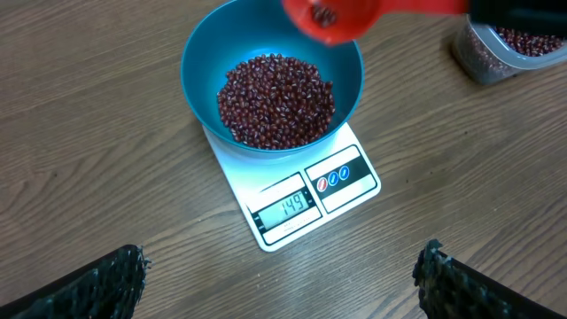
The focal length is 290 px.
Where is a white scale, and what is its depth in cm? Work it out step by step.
Pixel: (296, 190)
Edge pixels: (234, 192), (353, 132)
Size in pixels = sqrt((353 - 234)^2 + (192 - 132)^2) = 133 px
Real size: about 15.3 cm
Distance from the camera = focal length * real size / size in pixels = 290 * 15.3 / 133 = 33.4 cm
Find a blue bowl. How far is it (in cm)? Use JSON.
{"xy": [246, 30], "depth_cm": 31.4}
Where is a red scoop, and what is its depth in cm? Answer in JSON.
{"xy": [359, 12], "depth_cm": 17.2}
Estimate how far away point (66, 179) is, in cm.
33.0
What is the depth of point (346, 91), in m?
0.295
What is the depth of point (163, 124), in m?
0.356
